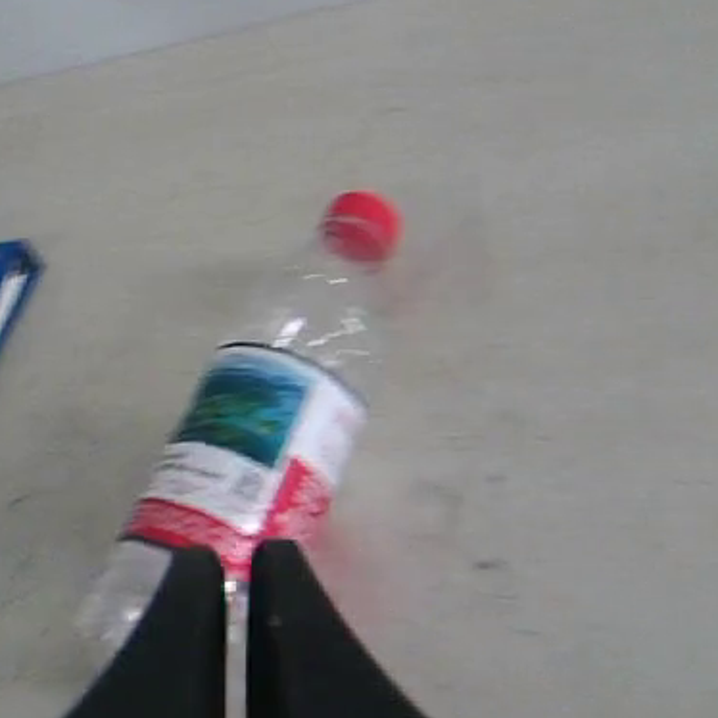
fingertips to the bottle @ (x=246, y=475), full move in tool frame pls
Right by 8 mm; down by 80 mm; forward by 191 mm
